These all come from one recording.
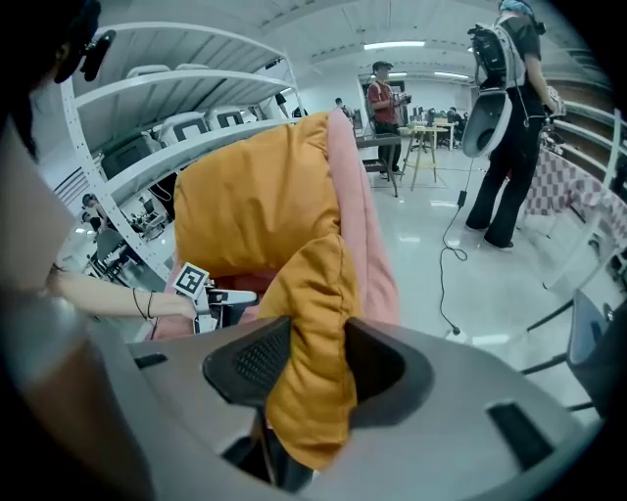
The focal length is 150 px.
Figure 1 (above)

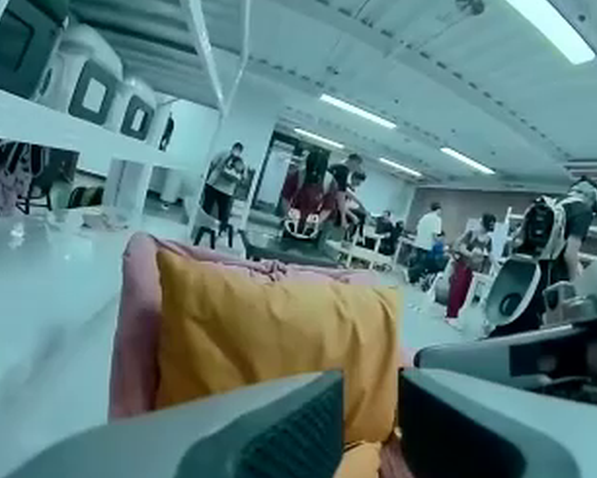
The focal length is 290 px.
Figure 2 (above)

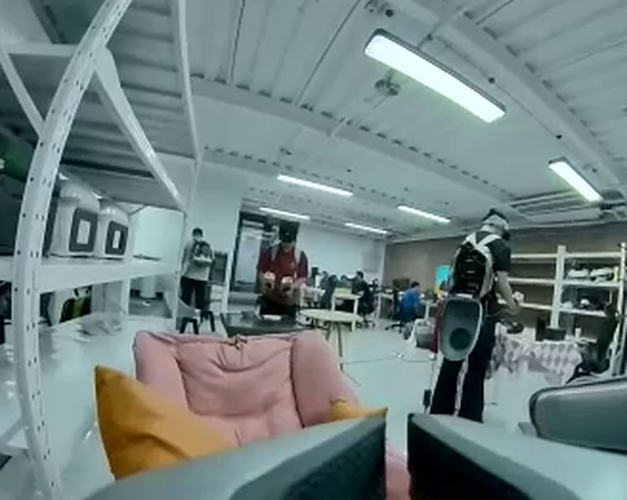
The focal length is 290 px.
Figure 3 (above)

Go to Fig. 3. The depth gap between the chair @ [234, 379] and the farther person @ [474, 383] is 0.919 meters.
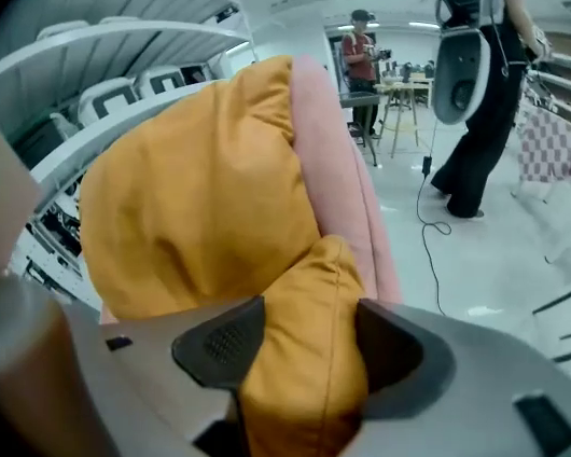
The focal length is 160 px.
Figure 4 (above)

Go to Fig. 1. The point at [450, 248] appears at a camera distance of 0.985 meters.
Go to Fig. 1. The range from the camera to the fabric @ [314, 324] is 0.101 meters.
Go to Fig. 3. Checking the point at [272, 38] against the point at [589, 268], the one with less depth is the point at [272, 38].
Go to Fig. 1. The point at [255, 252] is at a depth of 0.330 meters.
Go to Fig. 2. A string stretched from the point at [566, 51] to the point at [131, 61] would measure 2.643 meters.
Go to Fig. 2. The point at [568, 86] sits 1.901 meters from the camera.
